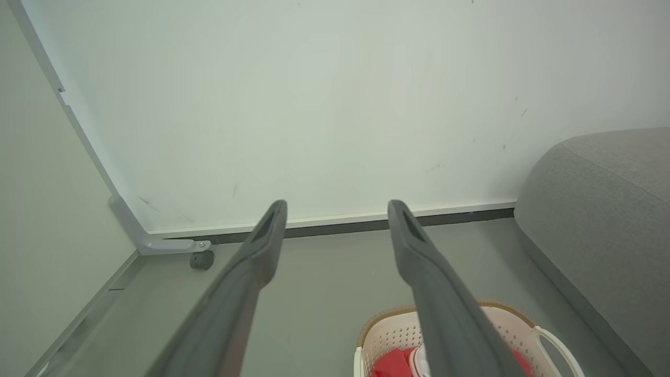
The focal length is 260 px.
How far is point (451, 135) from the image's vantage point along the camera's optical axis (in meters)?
0.655

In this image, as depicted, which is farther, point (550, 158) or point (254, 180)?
point (254, 180)

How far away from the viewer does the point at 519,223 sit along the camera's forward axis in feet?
2.027

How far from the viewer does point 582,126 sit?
65.3 cm

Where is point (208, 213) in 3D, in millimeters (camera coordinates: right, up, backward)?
(-382, -46, -750)

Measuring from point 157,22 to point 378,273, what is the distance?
764 mm

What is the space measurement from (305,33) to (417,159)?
40.5 centimetres

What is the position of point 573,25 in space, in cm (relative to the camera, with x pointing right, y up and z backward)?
(52.5, 38.5, -52.7)

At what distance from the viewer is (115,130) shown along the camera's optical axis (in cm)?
60.7

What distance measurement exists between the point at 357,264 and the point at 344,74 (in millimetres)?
489

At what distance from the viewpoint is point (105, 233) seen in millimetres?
601

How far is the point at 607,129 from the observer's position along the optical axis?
65.7 cm

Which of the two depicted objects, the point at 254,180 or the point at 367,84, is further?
the point at 254,180

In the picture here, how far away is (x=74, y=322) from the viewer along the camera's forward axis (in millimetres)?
512

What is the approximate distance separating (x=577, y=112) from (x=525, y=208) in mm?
304

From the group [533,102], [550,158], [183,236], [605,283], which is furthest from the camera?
[183,236]

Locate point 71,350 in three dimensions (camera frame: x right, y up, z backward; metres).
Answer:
(-0.598, -0.342, -0.522)

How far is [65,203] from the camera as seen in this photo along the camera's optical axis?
0.510 m

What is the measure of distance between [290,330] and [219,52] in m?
0.632

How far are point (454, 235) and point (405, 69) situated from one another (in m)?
0.496

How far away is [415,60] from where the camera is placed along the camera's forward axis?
22.02 inches

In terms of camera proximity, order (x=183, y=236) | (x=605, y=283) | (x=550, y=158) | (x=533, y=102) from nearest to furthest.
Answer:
1. (x=605, y=283)
2. (x=550, y=158)
3. (x=533, y=102)
4. (x=183, y=236)

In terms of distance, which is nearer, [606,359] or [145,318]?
[606,359]
